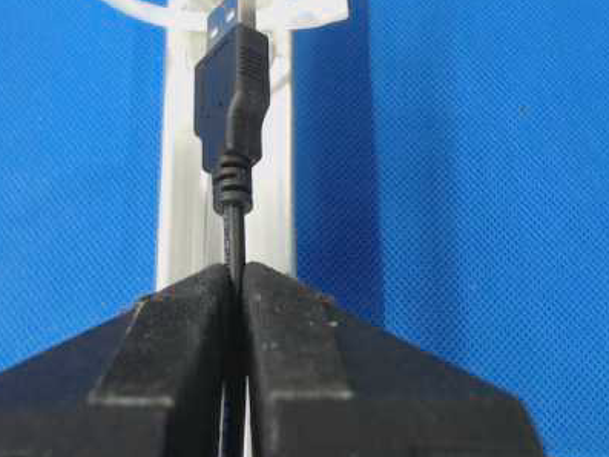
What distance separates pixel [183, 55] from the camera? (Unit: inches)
About 8.9 in.
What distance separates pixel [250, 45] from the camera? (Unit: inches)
About 6.0 in.
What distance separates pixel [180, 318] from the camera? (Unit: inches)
About 4.7 in.
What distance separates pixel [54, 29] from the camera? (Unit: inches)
About 10.2 in.
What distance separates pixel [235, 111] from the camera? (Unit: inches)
About 5.8 in.
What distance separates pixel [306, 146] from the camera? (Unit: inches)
About 9.8 in.
